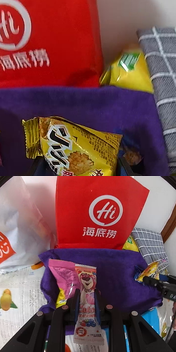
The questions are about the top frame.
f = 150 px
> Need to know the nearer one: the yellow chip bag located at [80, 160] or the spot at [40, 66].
the yellow chip bag located at [80, 160]
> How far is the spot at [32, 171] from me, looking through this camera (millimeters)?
81 mm
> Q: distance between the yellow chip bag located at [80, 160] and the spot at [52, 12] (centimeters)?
15.9 cm
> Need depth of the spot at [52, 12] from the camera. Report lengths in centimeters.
16.1 cm
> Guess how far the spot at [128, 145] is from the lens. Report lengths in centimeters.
17.3 cm
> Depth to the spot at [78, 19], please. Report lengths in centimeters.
16.8 cm
